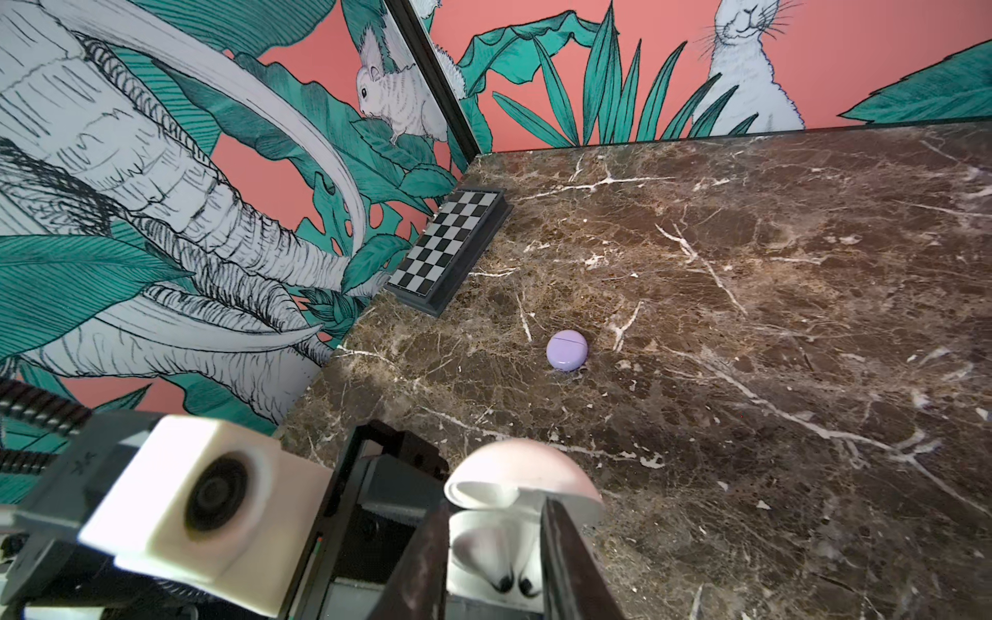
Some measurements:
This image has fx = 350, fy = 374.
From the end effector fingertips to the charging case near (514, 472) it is 1.4 centimeters.
